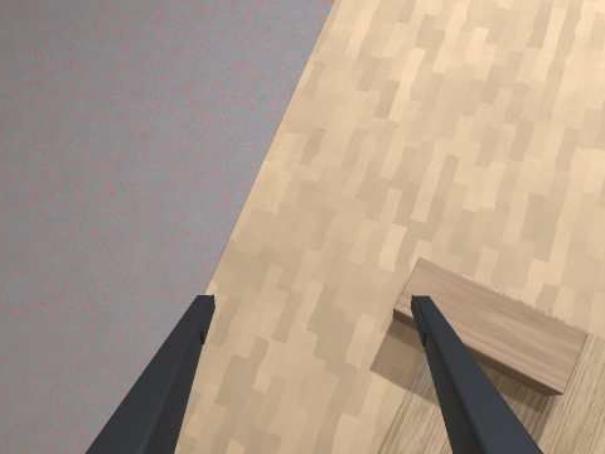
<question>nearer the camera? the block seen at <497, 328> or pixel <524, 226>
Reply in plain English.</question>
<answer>When the block seen at <497, 328> and pixel <524, 226> are compared by distance to the camera, the closer is the block seen at <497, 328>.</answer>
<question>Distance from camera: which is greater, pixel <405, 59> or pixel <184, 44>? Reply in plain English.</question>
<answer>Of pixel <405, 59> and pixel <184, 44>, the camera is farther from pixel <184, 44>.</answer>
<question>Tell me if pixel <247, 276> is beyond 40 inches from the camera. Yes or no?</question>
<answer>No</answer>
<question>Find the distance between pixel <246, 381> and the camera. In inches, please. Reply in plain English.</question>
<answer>The camera is separated from pixel <246, 381> by 17.8 inches.</answer>
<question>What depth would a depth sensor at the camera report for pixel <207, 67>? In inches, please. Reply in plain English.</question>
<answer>The camera sees pixel <207, 67> at a depth of 57.1 inches.</answer>
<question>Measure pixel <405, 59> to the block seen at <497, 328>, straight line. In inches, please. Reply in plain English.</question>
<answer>Measured point to point, pixel <405, 59> and the block seen at <497, 328> are 12.0 inches apart.</answer>
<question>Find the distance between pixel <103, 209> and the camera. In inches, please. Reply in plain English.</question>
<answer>The estimated depth of pixel <103, 209> from the camera is 52.8 inches.</answer>
